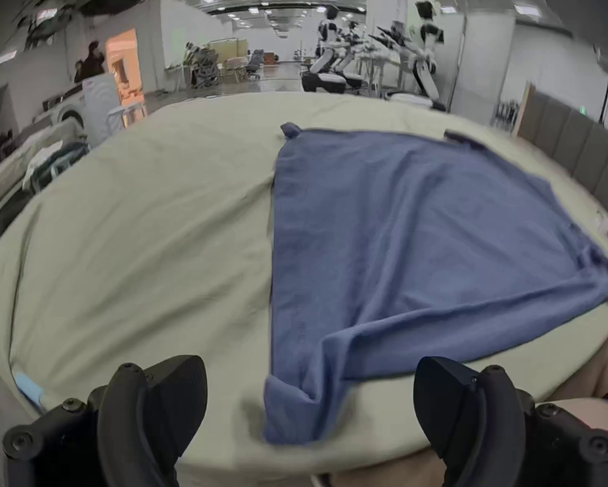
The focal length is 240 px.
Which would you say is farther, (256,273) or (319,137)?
(319,137)

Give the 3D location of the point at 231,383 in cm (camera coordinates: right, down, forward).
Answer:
(-4.4, 8.2, 11.9)

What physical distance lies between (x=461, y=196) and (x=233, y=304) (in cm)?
31.4

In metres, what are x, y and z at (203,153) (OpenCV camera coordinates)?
(-0.169, -0.151, 0.355)

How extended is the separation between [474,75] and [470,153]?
3.168m

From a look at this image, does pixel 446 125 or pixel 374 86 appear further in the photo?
pixel 374 86

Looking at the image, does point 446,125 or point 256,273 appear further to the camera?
point 446,125

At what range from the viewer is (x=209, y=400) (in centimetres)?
11.0

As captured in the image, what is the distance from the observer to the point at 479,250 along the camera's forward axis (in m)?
0.202

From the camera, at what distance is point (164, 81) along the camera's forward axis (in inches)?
193.18

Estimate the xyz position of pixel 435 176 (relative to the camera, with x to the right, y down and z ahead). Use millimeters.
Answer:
(190, -98, 300)

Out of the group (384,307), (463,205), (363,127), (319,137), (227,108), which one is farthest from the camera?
(227,108)

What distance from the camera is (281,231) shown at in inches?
8.29

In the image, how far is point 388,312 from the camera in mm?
157

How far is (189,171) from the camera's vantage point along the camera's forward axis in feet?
0.997

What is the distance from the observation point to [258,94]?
0.871 metres

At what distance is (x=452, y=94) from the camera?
260.2 centimetres

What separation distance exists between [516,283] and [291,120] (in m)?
0.520

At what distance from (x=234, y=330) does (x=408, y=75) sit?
5.254 m

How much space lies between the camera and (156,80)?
15.789 feet

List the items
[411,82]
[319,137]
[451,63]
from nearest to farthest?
[319,137]
[451,63]
[411,82]

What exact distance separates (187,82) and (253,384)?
775.5 centimetres

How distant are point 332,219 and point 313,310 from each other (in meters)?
0.100
